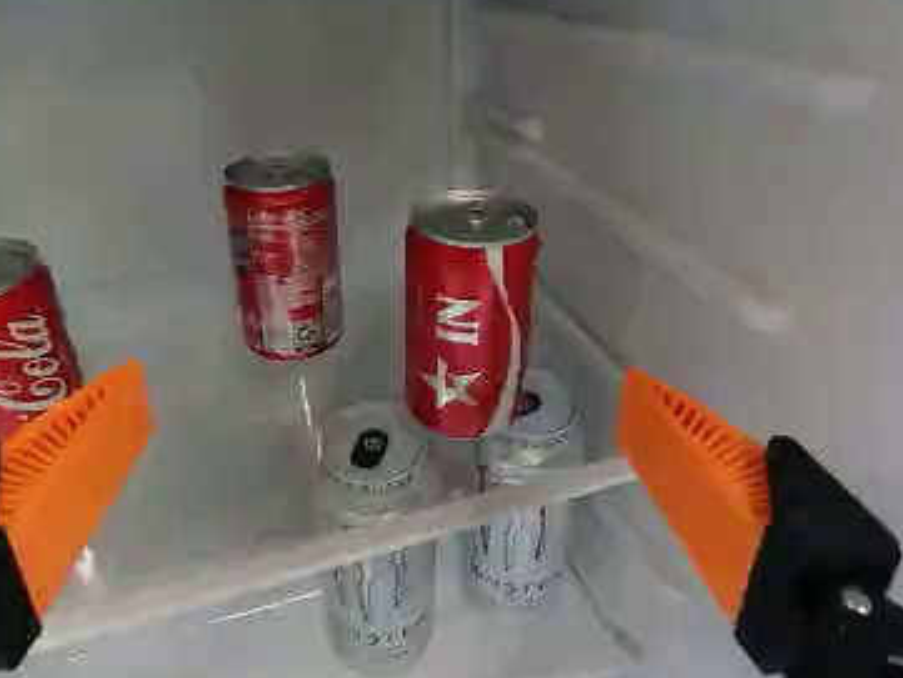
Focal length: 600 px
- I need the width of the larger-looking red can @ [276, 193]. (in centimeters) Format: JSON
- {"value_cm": 5.3}
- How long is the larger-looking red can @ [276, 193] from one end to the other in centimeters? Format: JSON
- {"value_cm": 10.9}
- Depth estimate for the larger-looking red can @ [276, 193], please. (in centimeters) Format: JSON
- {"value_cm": 28.7}
